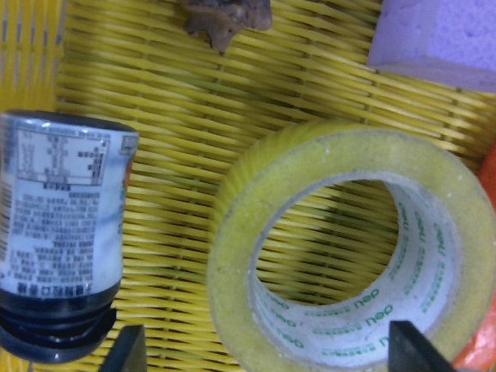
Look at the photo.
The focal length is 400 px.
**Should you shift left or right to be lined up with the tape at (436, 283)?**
The answer is right.

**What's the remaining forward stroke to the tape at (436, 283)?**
6 millimetres or so.

